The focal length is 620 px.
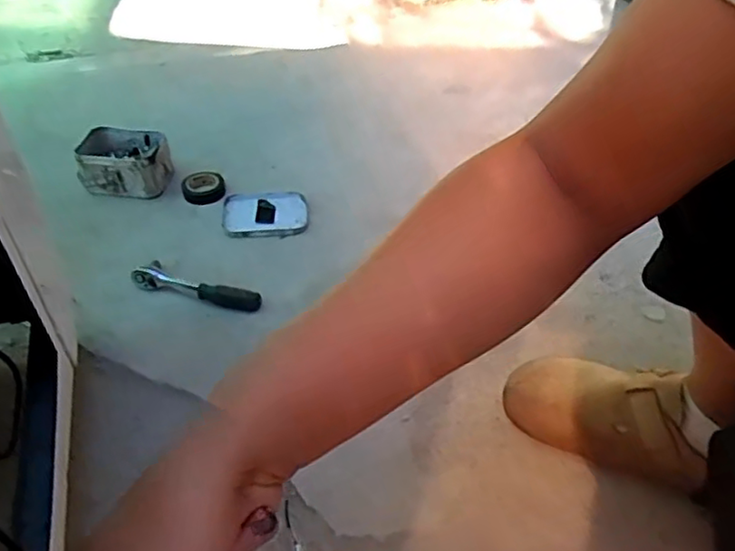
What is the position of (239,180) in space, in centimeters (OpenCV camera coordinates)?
(-17.4, -12.9, 84.4)

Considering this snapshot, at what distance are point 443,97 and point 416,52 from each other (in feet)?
0.602

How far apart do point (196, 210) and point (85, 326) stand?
221 millimetres

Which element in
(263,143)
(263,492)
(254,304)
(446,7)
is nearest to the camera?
(263,492)

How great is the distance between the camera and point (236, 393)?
0.837 feet

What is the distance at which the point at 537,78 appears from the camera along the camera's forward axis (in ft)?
3.470

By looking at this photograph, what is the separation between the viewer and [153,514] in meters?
0.230

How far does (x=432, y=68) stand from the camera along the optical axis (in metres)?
1.109

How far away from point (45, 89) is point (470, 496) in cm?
89.5

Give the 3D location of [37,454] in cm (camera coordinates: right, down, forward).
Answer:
(-25.8, 14.0, 48.3)

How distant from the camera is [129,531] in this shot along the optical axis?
22.9 centimetres

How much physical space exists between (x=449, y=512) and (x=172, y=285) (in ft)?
1.259

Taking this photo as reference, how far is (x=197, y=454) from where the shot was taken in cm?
23.9

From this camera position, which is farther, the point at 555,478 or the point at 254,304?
the point at 254,304

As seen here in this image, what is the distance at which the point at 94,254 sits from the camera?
0.714 m

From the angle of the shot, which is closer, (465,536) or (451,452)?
(465,536)

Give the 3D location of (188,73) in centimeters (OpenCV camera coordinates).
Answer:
(-30.0, -33.7, 103.2)

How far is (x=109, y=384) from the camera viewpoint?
61.2 centimetres

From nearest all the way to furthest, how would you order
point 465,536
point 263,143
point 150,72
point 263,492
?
point 263,492 < point 465,536 < point 263,143 < point 150,72

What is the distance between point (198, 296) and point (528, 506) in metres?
0.402

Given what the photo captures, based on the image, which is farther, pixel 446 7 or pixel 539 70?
pixel 446 7

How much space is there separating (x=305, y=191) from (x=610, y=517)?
0.529 metres

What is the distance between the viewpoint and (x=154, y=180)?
80.9cm
